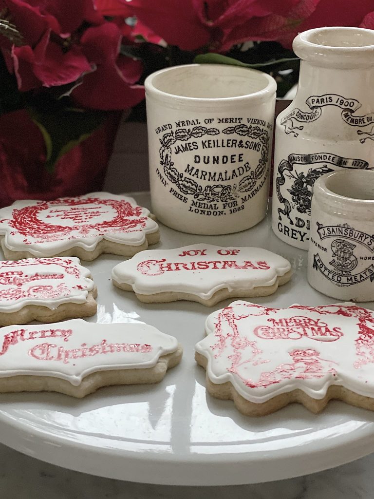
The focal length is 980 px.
the depth at the white ceramic jar seen at (209, 146)? Reply in plain English.
The white ceramic jar seen at (209, 146) is at a depth of 63.0 cm.
Estimate the camera's range to the green leaf seen at (235, 62). Reply in plain English.
From the viewpoint of this photo, the green leaf seen at (235, 62) is 67.7 cm away.
Depth reading at the black transfer print label seen at (215, 162)? Reply in plain English.
The distance from the camera to the black transfer print label seen at (215, 162) is 63.6 cm.
